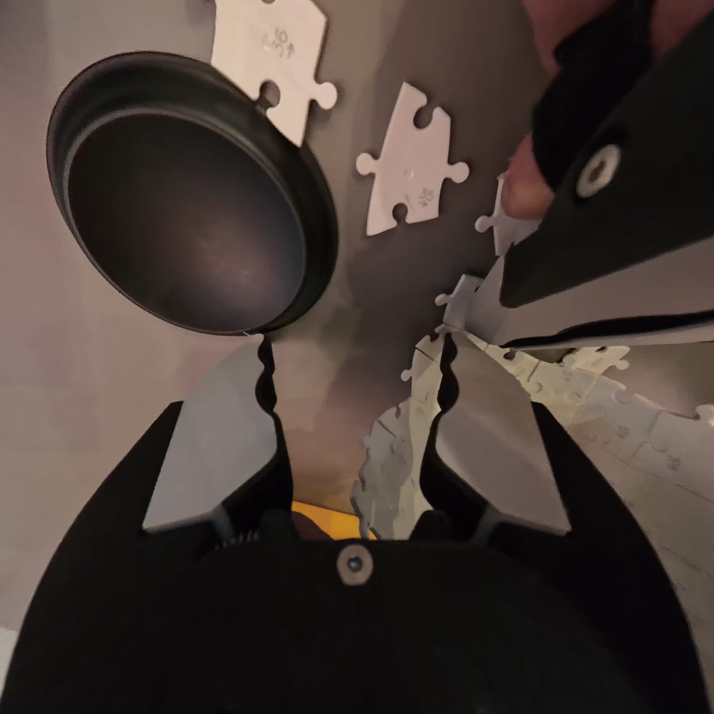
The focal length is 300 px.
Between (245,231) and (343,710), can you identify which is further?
(245,231)

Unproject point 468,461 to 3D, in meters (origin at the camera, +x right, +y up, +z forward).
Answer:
(0.026, -0.024, 0.070)

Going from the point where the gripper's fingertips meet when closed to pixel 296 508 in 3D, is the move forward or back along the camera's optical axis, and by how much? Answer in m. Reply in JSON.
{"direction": "forward", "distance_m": 0.121}

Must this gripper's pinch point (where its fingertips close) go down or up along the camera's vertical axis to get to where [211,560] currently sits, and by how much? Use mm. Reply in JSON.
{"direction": "down", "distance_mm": 44}

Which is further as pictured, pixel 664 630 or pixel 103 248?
pixel 103 248

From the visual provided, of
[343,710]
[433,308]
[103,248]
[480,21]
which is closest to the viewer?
[343,710]

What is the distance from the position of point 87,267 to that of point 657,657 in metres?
0.179

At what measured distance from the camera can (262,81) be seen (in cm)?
7.9

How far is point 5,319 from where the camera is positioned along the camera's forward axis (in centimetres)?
12.7

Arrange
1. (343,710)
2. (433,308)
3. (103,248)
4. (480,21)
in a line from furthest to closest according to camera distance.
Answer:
1. (433,308)
2. (103,248)
3. (480,21)
4. (343,710)

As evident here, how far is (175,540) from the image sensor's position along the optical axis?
56 mm

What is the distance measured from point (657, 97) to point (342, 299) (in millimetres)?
105

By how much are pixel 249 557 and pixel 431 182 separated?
111 mm

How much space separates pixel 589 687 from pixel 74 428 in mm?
247

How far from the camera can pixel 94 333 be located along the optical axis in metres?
0.135

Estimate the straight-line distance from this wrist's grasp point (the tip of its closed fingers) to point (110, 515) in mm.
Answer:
105

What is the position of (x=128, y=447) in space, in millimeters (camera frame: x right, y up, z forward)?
(-151, -59, 198)

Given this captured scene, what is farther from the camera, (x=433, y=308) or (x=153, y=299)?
(x=433, y=308)

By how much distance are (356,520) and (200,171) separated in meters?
0.300

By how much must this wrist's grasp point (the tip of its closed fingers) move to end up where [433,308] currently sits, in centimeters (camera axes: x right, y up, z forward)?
(3.4, 1.1, -0.9)

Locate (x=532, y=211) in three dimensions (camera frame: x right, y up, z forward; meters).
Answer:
(0.043, 0.036, 0.073)

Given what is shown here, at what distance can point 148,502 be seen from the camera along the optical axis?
6.2 centimetres

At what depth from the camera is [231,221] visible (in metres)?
0.095

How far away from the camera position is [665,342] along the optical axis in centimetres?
8.1

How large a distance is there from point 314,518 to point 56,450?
192 millimetres

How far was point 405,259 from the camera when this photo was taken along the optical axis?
118mm

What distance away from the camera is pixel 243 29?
0.239 feet
